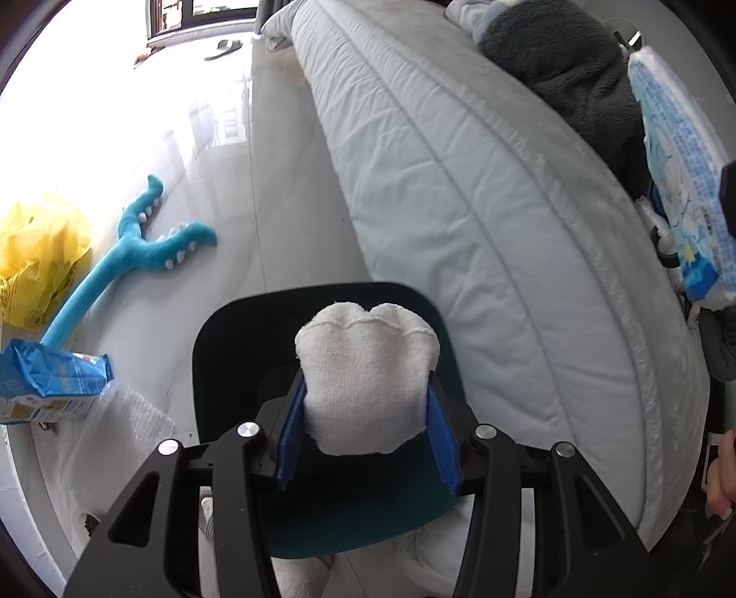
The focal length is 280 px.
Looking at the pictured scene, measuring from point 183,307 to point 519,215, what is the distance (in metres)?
0.532

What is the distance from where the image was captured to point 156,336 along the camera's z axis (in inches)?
16.40

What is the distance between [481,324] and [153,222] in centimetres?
66.4

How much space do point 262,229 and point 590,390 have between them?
1.941ft

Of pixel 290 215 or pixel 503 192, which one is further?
pixel 290 215

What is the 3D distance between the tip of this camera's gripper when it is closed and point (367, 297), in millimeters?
123

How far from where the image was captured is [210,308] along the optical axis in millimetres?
466

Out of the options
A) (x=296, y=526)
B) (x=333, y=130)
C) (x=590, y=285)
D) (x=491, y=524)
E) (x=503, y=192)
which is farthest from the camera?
(x=333, y=130)

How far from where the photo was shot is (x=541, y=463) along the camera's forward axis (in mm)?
64

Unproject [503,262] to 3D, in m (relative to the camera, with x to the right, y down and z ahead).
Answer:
(0.096, -0.030, 0.180)

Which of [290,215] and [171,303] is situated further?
[290,215]

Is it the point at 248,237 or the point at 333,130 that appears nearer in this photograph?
the point at 333,130

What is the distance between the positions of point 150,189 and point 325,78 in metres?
0.456

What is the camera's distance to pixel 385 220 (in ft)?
0.973

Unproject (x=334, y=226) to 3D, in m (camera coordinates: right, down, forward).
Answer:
(-0.068, -0.172, 0.599)

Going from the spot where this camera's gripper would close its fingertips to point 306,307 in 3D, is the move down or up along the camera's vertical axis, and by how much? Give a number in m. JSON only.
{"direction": "up", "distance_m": 0.033}

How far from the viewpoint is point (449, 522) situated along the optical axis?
0.200 metres

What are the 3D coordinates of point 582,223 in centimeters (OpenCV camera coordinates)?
(13.9, -5.2, 13.6)

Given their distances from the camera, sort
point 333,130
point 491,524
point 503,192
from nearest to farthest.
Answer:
point 491,524
point 503,192
point 333,130

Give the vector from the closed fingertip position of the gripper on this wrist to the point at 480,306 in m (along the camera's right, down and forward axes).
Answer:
(0.085, -0.034, 0.067)

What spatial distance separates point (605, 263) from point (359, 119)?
12.13 inches

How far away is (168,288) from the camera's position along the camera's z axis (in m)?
0.453

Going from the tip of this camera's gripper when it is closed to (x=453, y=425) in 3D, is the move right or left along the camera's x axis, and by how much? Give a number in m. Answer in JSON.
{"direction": "right", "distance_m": 0.029}

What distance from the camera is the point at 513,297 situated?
175 millimetres

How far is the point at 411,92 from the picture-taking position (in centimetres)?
22.4

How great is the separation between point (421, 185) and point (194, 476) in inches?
9.81

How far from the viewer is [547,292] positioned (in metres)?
0.155
